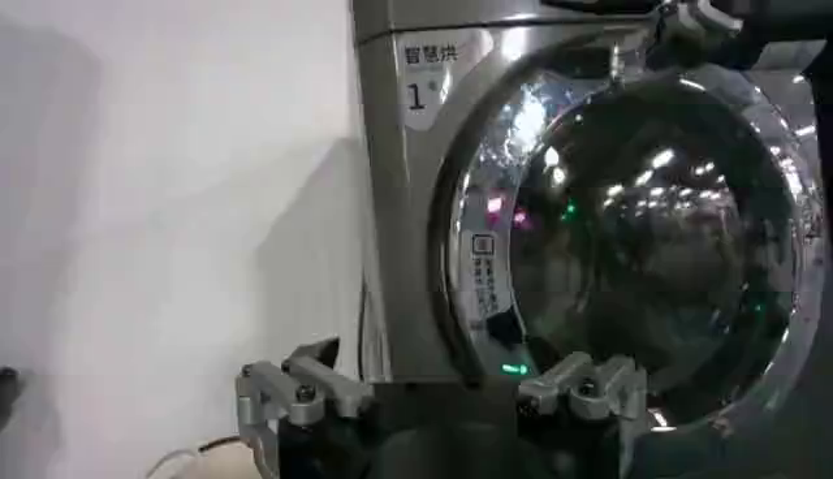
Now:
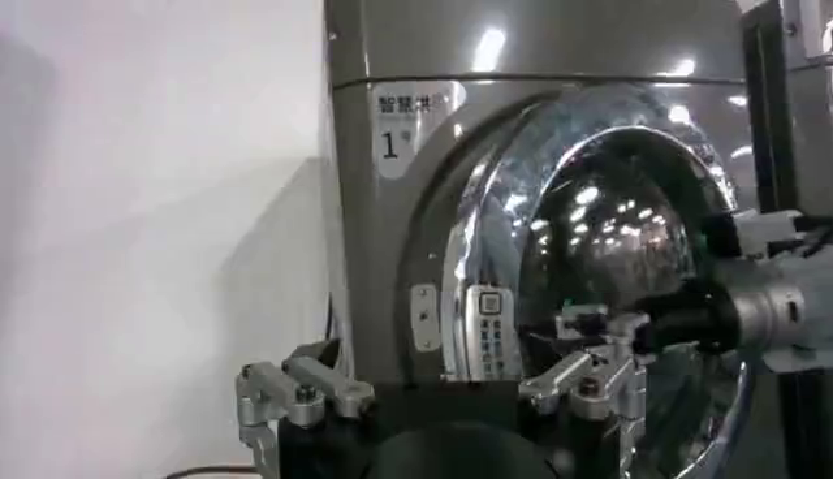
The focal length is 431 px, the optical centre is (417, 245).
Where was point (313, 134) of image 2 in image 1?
[343, 116]
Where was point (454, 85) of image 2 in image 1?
[481, 33]
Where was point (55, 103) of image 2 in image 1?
[101, 94]
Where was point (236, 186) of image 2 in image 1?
[269, 168]
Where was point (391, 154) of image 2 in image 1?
[417, 105]
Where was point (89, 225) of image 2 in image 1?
[133, 209]
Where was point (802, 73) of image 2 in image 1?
out of view
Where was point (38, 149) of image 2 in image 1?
[87, 137]
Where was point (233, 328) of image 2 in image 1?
[270, 307]
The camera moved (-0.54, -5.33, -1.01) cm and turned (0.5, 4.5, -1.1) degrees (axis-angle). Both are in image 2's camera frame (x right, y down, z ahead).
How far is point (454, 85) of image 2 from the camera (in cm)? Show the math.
In image 1: (481, 33)
Lens distortion: small
Without the rotation = (481, 33) rotated by (-0.5, -4.5, 1.1) degrees = (450, 40)
Parallax in y = 40 − 85 = -45 px
Pixels from centre = 40 − 245 = -205 px
Depth = (focal length × move down − pixels from centre × move ahead) ÷ parallax = (431 × (-5.33) − (-205) × (-1.01)) ÷ (-45) = (-2297.23 − 207.05) ÷ (-45) = -2504.28 ÷ (-45) = 55.7 cm
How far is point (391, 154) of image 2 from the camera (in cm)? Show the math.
In image 1: (417, 105)
Lens distortion: small
Without the rotation = (417, 105) rotated by (-0.5, -4.5, 1.1) degrees = (386, 108)
Parallax in y = 108 − 154 = -46 px
Pixels from centre = 108 − 245 = -137 px
Depth = (focal length × move down − pixels from centre × move ahead) ÷ parallax = (431 × (-5.33) − (-137) × (-1.01)) ÷ (-46) = (-2297.23 − 138.37) ÷ (-46) = -2435.6 ÷ (-46) = 52.9 cm
